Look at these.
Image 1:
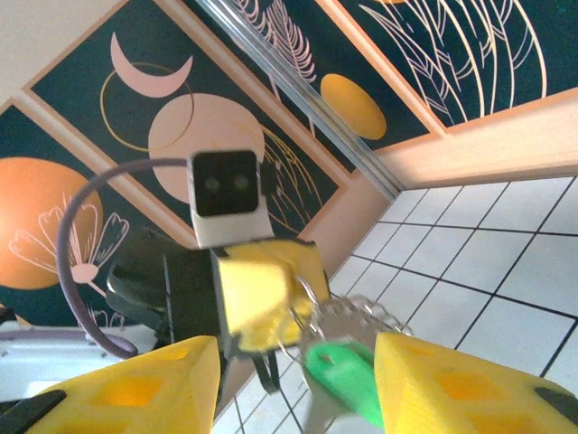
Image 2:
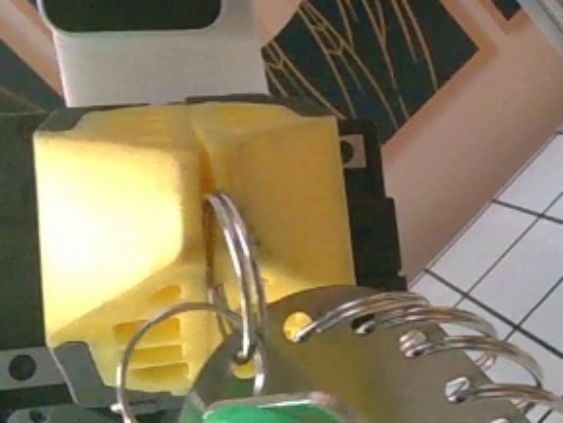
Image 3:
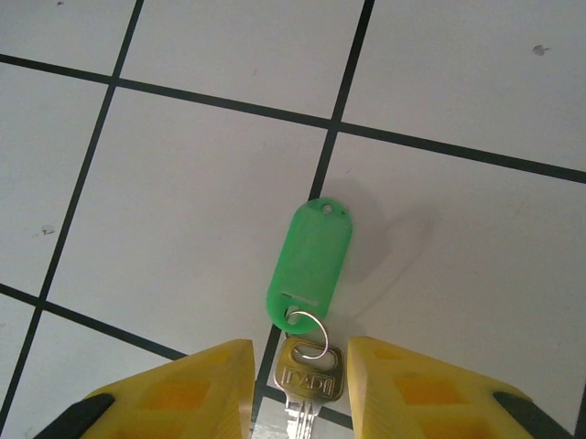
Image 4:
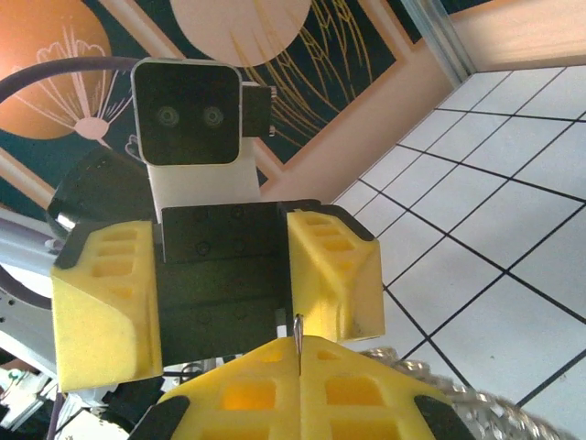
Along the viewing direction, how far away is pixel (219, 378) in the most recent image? Around 2.7 inches.
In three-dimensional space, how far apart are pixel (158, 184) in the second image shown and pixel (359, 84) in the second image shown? Around 28.4 inches.
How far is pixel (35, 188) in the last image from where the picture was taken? Around 26.6 inches.
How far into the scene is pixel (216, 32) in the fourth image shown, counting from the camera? Around 25.5 inches.
